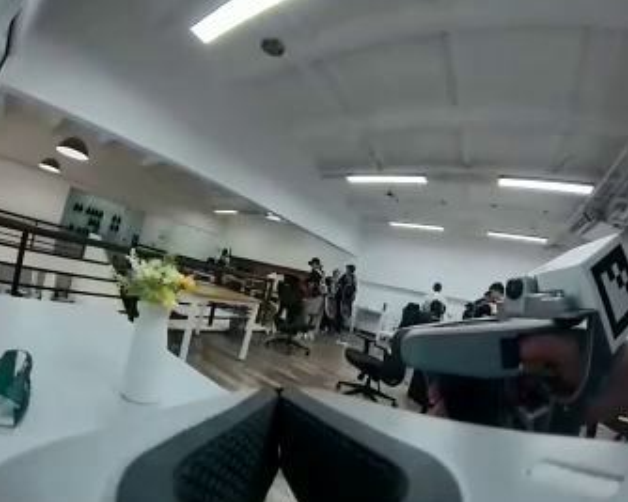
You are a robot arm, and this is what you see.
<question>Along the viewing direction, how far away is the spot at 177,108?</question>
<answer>2.989 m, roughly.</answer>
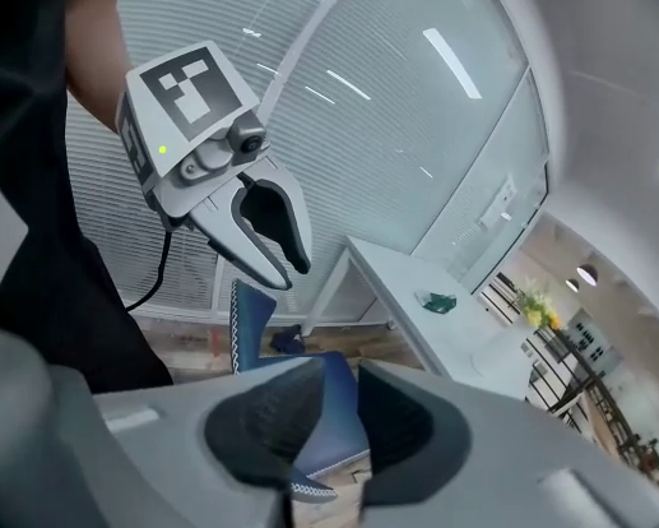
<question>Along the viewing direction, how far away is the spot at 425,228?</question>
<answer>1.174 m, roughly.</answer>
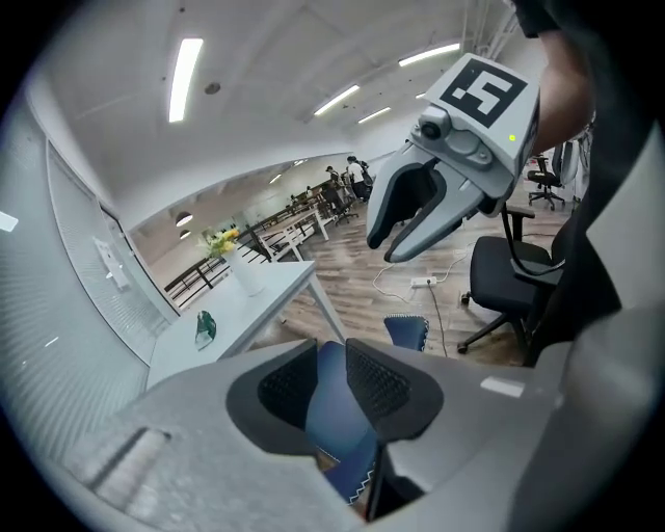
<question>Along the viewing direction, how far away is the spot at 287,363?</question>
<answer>0.068 m, roughly.</answer>
